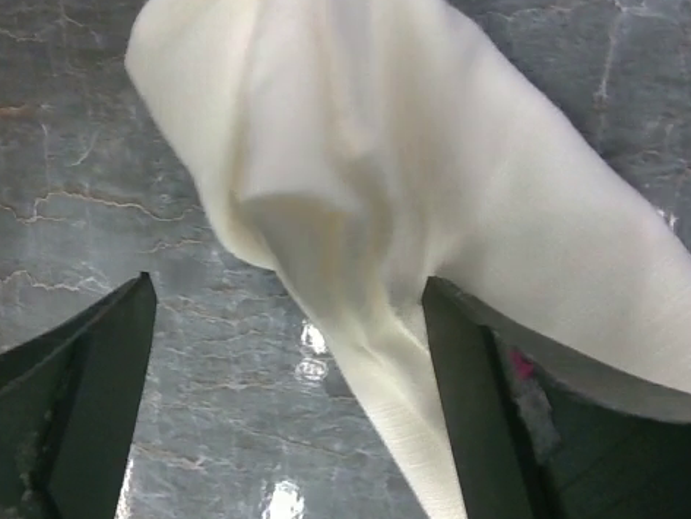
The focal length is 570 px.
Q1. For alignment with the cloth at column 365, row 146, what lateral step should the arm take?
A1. Approximately 1.9 centimetres to the right.

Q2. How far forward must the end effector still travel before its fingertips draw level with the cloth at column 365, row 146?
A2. Approximately 2.4 centimetres.

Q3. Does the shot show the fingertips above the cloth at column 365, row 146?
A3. No.

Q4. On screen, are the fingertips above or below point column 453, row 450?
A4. In the image, the fingertips are above point column 453, row 450.

